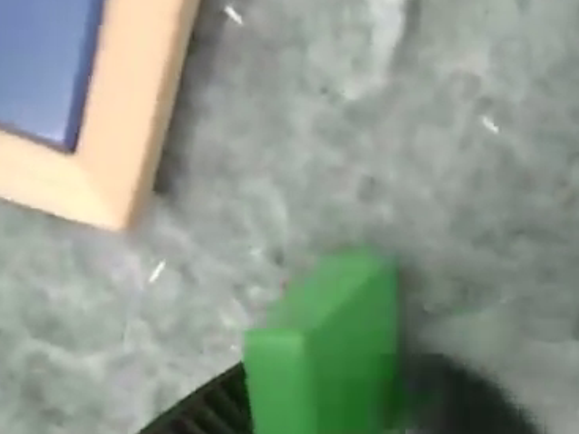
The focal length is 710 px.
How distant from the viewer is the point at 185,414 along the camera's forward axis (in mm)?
104

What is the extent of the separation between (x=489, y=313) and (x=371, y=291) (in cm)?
2.5

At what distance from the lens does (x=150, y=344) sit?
0.408 ft

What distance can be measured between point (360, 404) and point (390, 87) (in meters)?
0.048

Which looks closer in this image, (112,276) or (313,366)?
(313,366)

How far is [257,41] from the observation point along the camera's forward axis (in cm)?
10.8

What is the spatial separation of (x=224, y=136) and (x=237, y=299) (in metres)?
0.027

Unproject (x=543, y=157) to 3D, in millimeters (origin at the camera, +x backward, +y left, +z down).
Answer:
(-107, -39, -9)

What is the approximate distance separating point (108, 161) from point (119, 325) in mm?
32

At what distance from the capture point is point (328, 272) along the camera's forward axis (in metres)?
0.106

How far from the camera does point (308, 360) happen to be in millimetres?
89

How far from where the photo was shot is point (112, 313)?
12.4 centimetres

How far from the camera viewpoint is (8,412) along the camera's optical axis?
0.132 metres

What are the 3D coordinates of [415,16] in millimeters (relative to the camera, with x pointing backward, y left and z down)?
(-103, -18, -29)

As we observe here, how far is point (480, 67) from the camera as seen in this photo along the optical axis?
0.342ft

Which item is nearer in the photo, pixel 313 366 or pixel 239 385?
pixel 313 366

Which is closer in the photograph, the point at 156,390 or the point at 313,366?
the point at 313,366

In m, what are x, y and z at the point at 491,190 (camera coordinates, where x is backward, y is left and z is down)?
(-0.110, -0.032, -0.004)

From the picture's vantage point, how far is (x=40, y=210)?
0.120 meters
